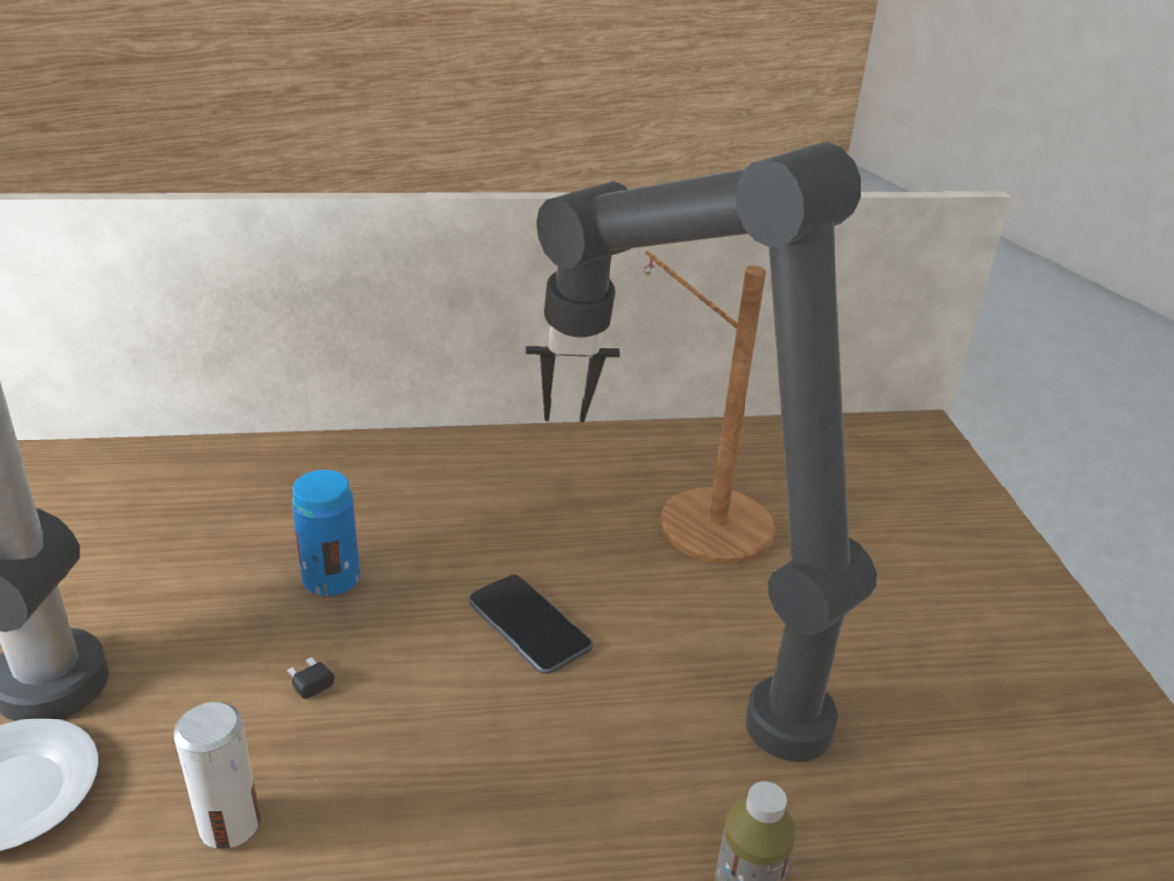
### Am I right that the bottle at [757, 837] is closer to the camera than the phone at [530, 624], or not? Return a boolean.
true

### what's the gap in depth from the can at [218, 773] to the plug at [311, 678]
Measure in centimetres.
by 19.7 cm

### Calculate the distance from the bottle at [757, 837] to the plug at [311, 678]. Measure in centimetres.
Just about 47.3 cm.

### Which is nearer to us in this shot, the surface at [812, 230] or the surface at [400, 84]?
The surface at [812, 230] is nearer the lens.

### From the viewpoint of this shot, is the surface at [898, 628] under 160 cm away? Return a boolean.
true

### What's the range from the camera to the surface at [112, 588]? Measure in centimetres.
The surface at [112, 588] sits about 117.2 cm away.

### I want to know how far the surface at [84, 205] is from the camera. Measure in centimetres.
I'd estimate 124.1 cm.

